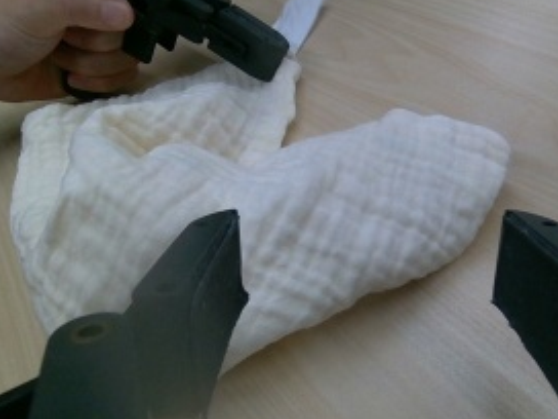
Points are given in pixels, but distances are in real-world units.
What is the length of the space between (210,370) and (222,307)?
0.041 feet

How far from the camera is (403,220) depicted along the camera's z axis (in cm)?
15.0

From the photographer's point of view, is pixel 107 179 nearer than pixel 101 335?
No

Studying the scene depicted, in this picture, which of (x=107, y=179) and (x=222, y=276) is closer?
(x=222, y=276)

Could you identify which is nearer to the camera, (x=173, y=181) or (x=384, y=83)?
(x=173, y=181)

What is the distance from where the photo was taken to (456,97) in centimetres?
20.4

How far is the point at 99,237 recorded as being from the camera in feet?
0.456

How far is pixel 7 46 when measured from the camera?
261 millimetres

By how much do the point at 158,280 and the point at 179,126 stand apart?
0.148 meters

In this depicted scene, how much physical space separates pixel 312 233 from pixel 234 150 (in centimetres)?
8.8

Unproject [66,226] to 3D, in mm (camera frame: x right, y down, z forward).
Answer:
(-64, 5, 144)

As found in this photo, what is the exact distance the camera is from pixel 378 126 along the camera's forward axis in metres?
0.169

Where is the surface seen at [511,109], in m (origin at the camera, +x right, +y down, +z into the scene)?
(0.104, -0.044, 0.188)

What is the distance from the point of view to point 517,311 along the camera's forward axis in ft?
0.284

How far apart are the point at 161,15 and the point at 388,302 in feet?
0.620

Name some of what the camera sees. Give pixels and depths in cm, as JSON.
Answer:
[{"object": "cloth", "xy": [306, 214], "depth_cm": 14.9}]

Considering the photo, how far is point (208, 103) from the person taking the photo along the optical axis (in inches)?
8.79

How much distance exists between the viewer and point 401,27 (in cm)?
25.5
